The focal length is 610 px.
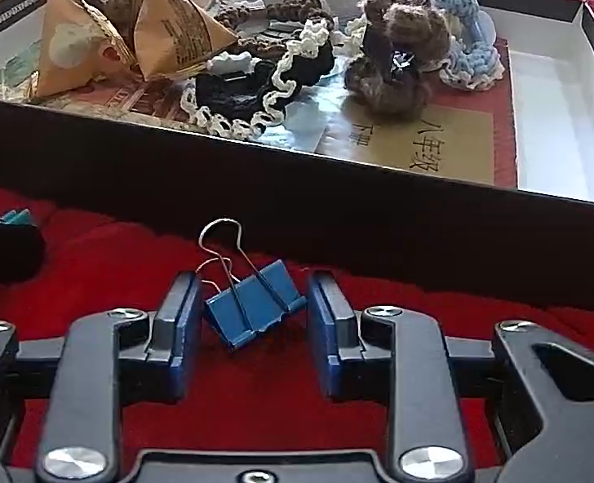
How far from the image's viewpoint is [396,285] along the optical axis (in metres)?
0.195

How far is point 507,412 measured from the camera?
0.270ft

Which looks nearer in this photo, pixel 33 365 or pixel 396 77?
pixel 33 365

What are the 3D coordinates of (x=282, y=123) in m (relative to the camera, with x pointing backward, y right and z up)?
(-0.256, -0.006, 0.050)

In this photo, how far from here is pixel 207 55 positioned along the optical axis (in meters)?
0.270

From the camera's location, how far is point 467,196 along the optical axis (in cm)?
16.9

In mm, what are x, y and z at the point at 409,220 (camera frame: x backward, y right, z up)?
(-179, 33, 6)

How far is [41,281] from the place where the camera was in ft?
0.620

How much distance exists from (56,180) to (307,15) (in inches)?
6.91

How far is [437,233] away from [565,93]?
167mm

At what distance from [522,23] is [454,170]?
0.499ft

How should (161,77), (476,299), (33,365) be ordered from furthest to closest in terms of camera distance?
(161,77) → (476,299) → (33,365)

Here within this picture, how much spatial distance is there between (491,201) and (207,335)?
90 mm

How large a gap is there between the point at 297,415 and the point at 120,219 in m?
0.100

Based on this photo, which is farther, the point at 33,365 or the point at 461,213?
the point at 461,213

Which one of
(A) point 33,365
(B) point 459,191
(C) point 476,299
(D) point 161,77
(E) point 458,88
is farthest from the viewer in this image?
(E) point 458,88

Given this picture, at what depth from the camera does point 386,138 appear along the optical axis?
25.2 centimetres

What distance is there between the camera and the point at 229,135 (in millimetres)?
241

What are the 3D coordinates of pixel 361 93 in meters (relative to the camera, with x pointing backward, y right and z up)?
(-0.273, 0.030, 0.068)

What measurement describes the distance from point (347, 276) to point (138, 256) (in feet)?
0.228

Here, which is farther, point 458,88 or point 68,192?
point 458,88

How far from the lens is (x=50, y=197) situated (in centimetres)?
21.7

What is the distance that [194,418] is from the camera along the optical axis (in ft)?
0.508
